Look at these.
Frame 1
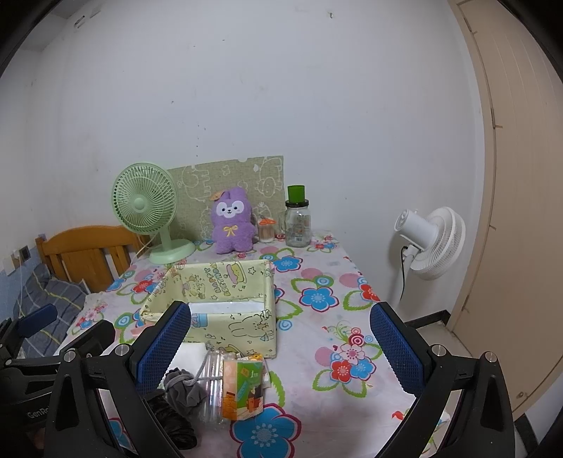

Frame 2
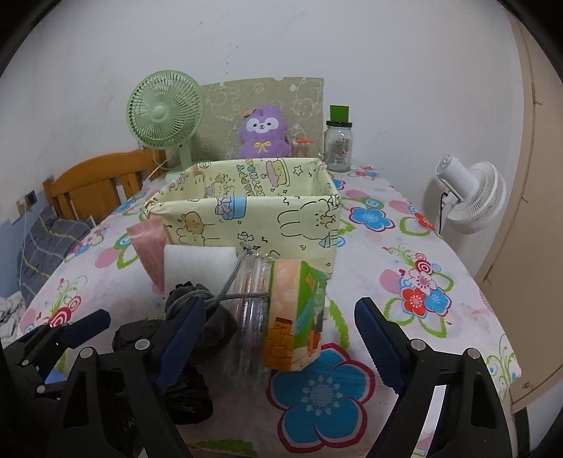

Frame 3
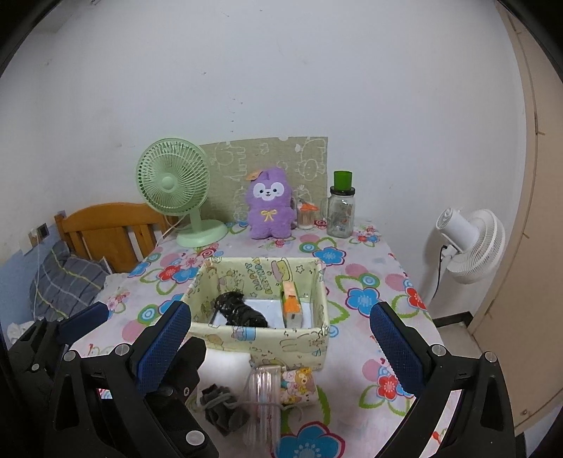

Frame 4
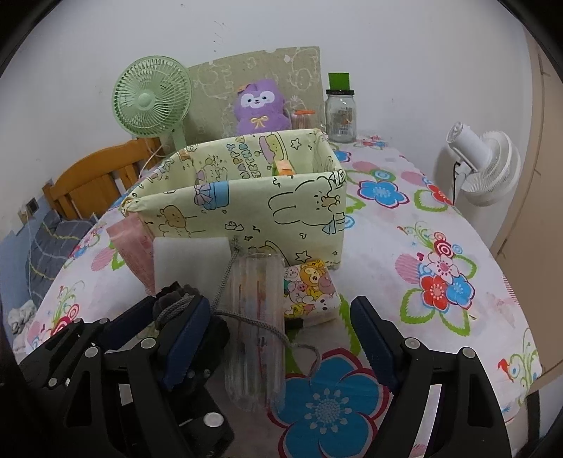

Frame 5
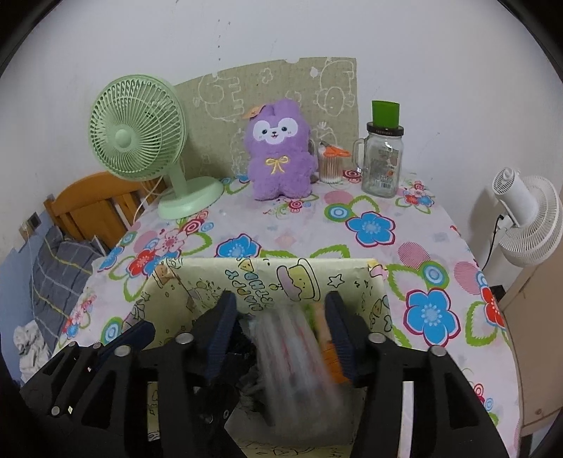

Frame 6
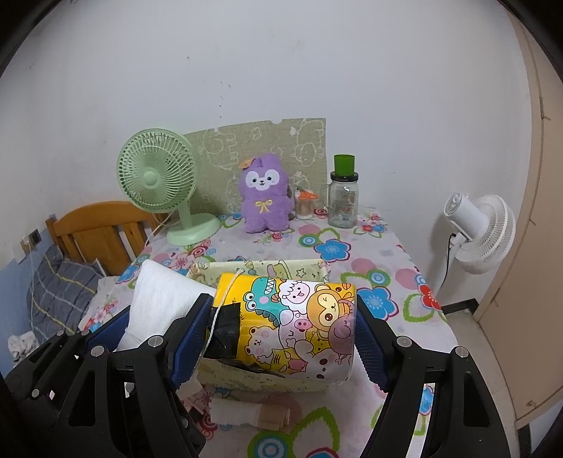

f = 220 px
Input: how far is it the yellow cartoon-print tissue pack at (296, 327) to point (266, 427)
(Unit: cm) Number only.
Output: 19.3
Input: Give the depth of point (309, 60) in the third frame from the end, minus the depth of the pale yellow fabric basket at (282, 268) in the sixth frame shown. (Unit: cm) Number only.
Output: 15.7
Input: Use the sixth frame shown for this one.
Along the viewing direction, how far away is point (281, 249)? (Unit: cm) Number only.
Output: 50.1
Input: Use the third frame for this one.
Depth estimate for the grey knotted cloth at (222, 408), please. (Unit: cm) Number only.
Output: 17.4
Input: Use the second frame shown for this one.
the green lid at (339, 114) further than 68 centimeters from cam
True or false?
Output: False
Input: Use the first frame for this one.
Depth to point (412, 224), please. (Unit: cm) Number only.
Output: 64.2
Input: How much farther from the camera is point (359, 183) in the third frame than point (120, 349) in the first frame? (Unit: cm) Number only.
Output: 61.4
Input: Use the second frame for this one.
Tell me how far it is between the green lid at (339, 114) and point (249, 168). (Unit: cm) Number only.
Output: 34.3
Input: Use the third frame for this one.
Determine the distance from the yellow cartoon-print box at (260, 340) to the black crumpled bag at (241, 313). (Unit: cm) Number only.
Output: 10.7
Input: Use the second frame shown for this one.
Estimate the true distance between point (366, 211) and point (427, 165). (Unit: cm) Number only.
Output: 55.1
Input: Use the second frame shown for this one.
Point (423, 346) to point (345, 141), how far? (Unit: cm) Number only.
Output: 55.7
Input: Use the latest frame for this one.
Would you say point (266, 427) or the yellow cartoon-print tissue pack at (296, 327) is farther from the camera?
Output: point (266, 427)
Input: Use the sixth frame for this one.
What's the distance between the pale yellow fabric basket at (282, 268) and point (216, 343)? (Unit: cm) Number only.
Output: 20.8
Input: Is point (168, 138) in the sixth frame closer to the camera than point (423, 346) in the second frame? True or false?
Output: False
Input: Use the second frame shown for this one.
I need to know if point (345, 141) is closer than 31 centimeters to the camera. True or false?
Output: False
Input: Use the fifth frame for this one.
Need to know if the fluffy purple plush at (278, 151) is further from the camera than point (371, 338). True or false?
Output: True
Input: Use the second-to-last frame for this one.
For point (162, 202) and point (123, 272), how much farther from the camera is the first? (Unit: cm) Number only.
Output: 14.0
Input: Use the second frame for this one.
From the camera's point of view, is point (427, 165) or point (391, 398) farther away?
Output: point (427, 165)
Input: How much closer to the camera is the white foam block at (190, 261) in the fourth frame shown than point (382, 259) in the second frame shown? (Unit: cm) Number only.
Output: 9.5
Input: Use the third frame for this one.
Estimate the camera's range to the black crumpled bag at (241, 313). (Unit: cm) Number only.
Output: 32.6
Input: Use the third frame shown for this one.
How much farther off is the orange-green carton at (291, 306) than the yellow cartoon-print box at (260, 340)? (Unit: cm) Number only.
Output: 7.7
